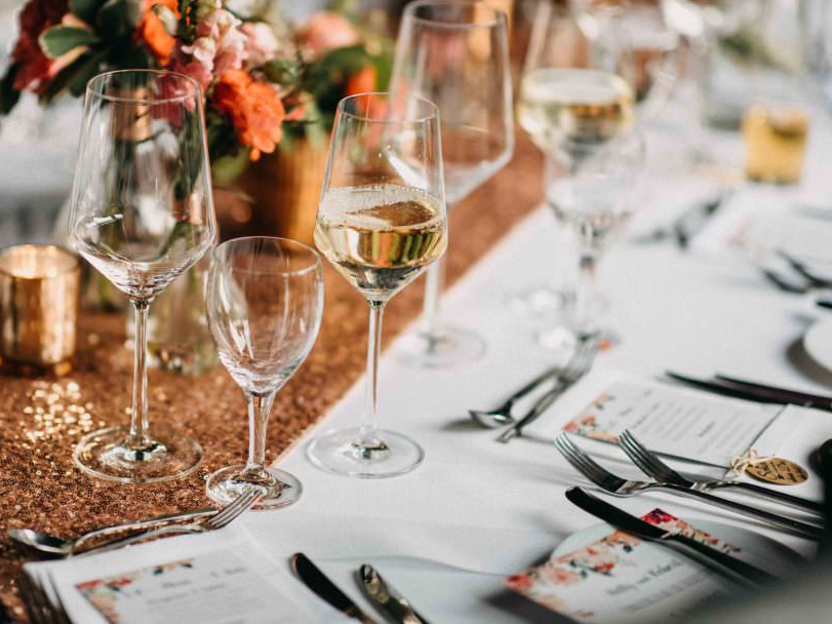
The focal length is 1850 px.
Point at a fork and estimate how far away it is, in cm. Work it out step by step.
Location: (645, 486)
Endpoints: (555, 446), (820, 535)
Size in the image = sqrt((820 - 555)^2 + (535 - 446)^2) = 280 px
Physical size: about 15.0 cm
Depth = focal length * physical size / size in the image = 1850 * 15.0 / 280 = 99.1 cm
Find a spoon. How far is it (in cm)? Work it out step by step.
Location: (77, 541)
Endpoints: (7, 537), (218, 509)
Size in the image = sqrt((218 - 7)^2 + (537 - 509)^2) = 213 px
Physical size: about 10.4 cm
Depth = focal length * physical size / size in the image = 1850 * 10.4 / 213 = 90.3 cm
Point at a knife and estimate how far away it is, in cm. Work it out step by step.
Location: (667, 538)
Endpoints: (566, 494), (775, 582)
Size in the image = sqrt((775 - 566)^2 + (582 - 494)^2) = 227 px
Physical size: about 11.3 cm
Depth = focal length * physical size / size in the image = 1850 * 11.3 / 227 = 92.1 cm
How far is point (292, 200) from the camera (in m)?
1.295
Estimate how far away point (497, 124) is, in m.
1.198
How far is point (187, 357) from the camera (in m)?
1.123
